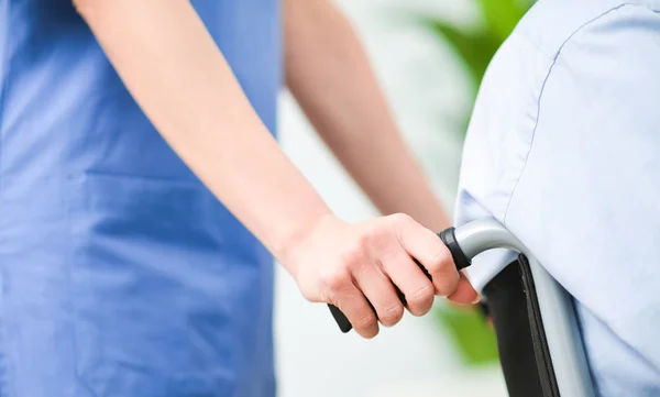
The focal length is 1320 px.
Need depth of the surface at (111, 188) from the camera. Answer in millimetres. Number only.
1146
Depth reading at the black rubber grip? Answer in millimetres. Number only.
948
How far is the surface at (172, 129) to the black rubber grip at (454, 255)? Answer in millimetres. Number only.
257
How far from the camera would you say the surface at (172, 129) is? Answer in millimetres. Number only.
1050
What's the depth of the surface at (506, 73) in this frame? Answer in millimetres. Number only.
1030
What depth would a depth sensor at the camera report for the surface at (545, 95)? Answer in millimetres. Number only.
974
